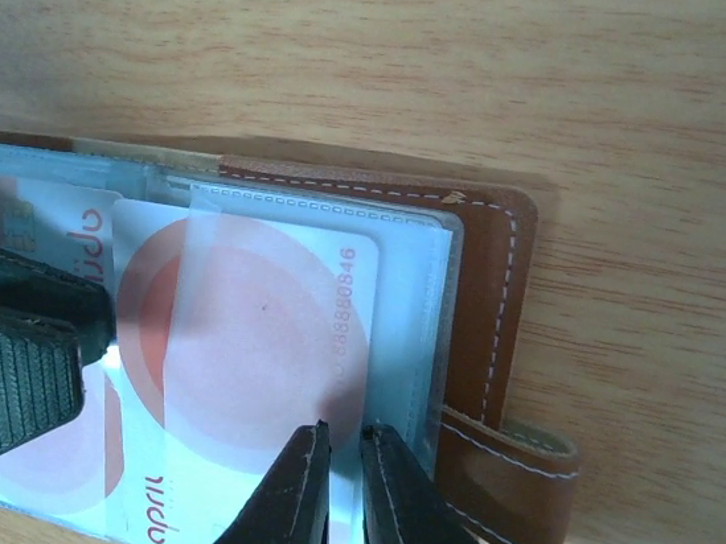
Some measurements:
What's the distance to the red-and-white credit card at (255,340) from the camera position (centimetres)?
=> The distance from the camera to the red-and-white credit card at (255,340) is 9.6 centimeters.
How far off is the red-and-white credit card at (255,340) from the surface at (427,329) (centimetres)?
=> The direct distance between the surface at (427,329) and the red-and-white credit card at (255,340) works out to 3.2 centimeters.
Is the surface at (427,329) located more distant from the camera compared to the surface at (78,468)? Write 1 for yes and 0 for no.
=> 0
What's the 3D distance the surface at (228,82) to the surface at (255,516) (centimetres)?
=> Between the surface at (228,82) and the surface at (255,516), the distance is 7.8 centimeters.
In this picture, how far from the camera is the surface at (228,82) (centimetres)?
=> Relative to the camera, the surface at (228,82) sits at a depth of 10.0 centimeters.
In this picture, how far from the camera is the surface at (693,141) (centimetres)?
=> The camera sees the surface at (693,141) at a depth of 7.8 centimeters.
